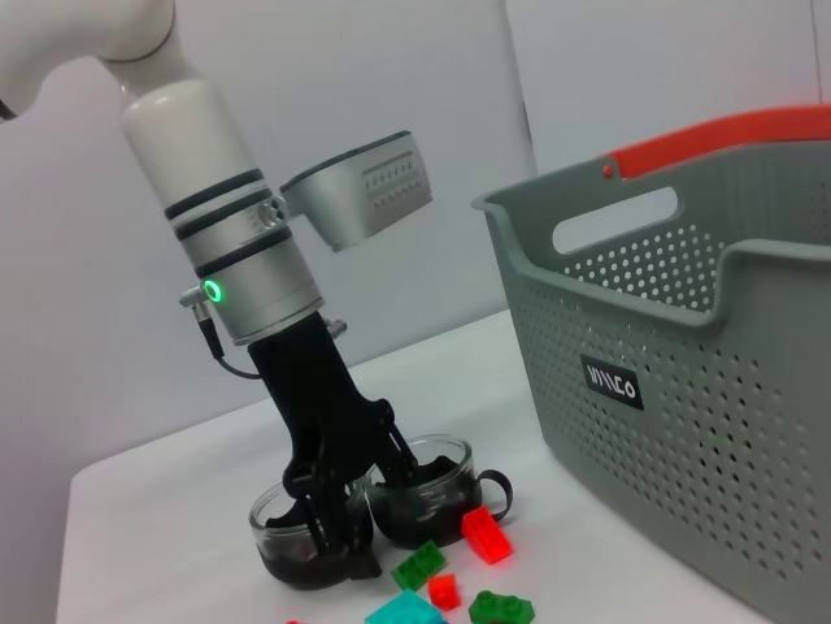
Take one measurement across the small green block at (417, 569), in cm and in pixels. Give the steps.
True span ~ 3.5 cm
Edges: (399, 585), (440, 551)
Apparent span = sqrt((440 - 399)**2 + (585 - 551)**2) = 53 px
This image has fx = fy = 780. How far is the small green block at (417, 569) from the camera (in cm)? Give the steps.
Distance = focal length * true span / apparent span = 780 * 3.5 / 53 = 51.5 cm
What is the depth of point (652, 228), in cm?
62.9
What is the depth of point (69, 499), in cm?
86.2
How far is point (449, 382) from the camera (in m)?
0.802
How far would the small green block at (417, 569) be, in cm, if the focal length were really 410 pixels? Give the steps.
Distance = focal length * true span / apparent span = 410 * 3.5 / 53 = 27.1 cm
